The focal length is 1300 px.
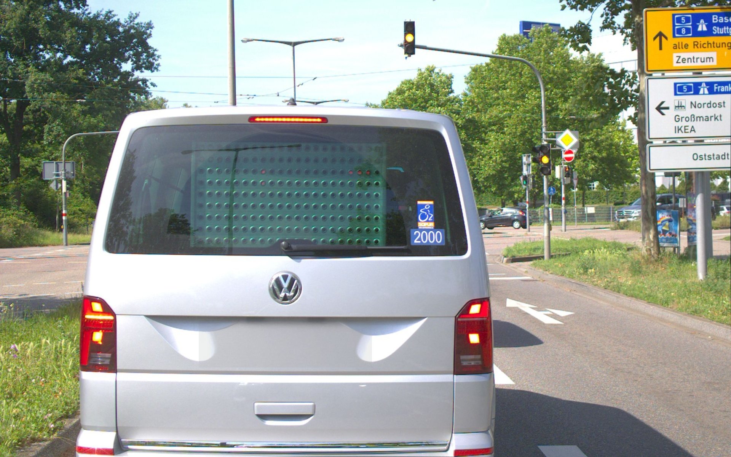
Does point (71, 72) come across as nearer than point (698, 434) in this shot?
No

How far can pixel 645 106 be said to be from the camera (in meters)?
27.5

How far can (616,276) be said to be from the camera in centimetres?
2526

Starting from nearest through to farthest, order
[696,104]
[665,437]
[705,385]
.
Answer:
[665,437], [705,385], [696,104]

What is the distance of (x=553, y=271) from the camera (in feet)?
94.6

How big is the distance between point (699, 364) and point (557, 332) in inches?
128

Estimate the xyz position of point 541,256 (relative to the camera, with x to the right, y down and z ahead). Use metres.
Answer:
(4.88, 0.90, 35.77)

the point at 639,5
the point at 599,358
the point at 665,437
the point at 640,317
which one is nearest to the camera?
the point at 665,437

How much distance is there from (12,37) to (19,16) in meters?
3.71

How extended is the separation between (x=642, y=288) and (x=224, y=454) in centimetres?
1720

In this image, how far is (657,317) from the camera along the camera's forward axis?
61.1 feet

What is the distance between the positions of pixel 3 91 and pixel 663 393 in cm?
7219

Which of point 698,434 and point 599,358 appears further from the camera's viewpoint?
point 599,358

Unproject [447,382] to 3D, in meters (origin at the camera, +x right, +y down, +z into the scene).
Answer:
(0.35, 0.65, 5.40)

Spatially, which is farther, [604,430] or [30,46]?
[30,46]

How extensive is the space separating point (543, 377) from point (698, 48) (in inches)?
514

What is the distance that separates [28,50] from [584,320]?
2632 inches

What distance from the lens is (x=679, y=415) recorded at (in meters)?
9.56

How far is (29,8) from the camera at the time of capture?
3021 inches

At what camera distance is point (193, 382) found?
537 centimetres

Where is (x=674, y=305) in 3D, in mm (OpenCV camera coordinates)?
(4435, 1155, 18554)

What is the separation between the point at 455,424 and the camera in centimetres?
542

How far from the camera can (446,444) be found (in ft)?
17.7
